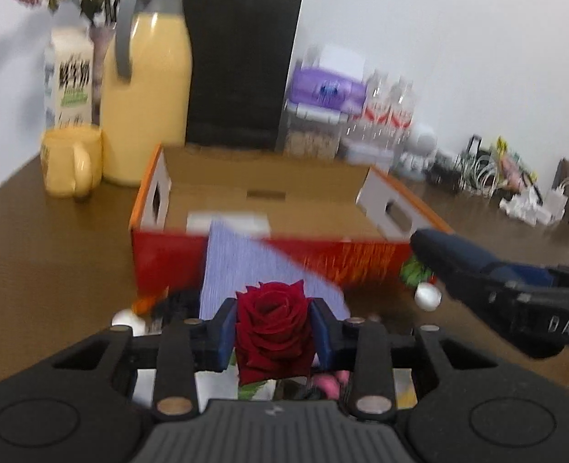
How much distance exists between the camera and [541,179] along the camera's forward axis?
3.087ft

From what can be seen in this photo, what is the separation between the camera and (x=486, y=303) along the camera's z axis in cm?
18.1

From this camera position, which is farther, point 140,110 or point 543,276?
point 140,110

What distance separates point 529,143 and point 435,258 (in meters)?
0.972

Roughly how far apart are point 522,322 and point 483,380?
0.121 m

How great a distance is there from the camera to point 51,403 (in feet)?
0.165

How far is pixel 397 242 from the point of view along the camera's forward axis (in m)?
0.317

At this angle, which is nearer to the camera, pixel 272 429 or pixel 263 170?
pixel 272 429

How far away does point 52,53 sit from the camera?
1.305 ft

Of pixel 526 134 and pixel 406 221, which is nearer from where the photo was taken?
pixel 406 221

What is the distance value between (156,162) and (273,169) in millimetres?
173

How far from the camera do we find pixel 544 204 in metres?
0.733

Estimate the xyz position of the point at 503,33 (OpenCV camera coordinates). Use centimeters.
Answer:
(60.2, -53.2, 66.6)

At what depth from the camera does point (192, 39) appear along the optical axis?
511mm

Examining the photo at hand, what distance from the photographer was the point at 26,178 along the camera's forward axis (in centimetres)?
42.3

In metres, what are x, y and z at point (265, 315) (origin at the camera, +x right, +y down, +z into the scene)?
(-0.008, 0.036, 0.142)

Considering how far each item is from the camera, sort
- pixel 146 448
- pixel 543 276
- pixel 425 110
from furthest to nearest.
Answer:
pixel 425 110, pixel 543 276, pixel 146 448

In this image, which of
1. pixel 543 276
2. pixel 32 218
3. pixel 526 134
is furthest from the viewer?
pixel 526 134

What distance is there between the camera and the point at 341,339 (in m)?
0.106

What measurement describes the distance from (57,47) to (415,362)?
1.971ft

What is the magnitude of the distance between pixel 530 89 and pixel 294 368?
1.082 meters

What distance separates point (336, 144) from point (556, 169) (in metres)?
0.949

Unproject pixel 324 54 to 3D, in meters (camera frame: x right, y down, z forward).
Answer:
(0.080, -0.348, 0.603)
